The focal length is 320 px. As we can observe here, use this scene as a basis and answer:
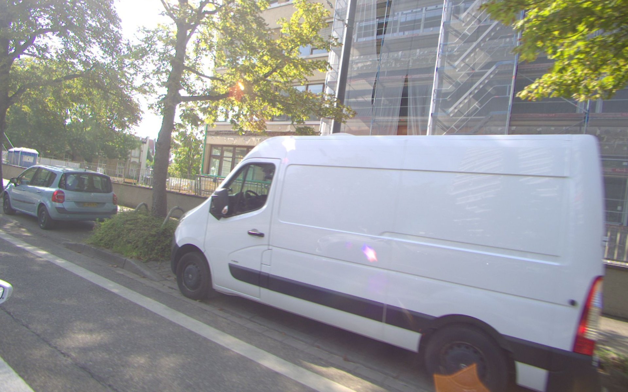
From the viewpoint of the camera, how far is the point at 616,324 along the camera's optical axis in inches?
224

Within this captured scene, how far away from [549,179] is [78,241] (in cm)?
822

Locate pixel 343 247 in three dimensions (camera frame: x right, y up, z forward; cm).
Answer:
(31, -44, 352)

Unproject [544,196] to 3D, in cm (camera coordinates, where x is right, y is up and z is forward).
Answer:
(195, 7, 274)

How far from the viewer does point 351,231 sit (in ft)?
11.5

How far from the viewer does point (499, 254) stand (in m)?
2.81

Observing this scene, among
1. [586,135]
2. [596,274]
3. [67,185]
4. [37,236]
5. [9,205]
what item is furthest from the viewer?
[9,205]

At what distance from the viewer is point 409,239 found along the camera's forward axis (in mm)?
3209

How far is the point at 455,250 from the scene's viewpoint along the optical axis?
3.00 metres

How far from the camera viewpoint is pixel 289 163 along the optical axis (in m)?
4.00

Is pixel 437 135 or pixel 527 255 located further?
pixel 437 135

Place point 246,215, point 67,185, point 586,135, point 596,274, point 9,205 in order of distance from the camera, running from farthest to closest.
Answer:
1. point 9,205
2. point 67,185
3. point 246,215
4. point 586,135
5. point 596,274

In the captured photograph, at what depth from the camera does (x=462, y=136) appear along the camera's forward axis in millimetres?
3142

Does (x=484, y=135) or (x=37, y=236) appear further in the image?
(x=37, y=236)

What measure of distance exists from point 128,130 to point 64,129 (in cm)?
3482

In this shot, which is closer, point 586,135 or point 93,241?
point 586,135

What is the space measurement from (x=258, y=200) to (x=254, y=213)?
0.58 feet

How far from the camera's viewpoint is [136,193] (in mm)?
14181

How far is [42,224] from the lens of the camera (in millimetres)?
8173

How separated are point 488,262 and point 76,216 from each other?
369 inches

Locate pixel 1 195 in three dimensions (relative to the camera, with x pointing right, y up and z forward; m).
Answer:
(-11.13, 0.30, 11.45)

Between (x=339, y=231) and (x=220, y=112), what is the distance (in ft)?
22.7

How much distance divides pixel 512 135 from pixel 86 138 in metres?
49.8
